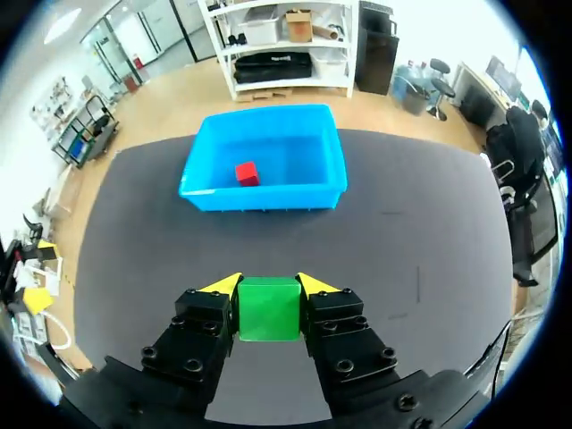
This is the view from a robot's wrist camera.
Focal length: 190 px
the dark table at (429,251) → pixel (184,119) length (cm) = 205
range offset the blue plastic box at (264,191) behind the small green cube at (269,308) (cm) = 14
pixel (323,100) depth from viewpoint (cm) = 144
larger camera distance pixel (184,119) or pixel (370,205) = pixel (184,119)
est. distance the blue plastic box at (264,191) to pixel (152,129) (cm) = 218
estimated depth of pixel (265,112) (cm) = 29
nearer the camera, the dark table at (429,251) or pixel (152,129) = dark table at (429,251)
distance camera to pixel (356,90) (cm) = 148
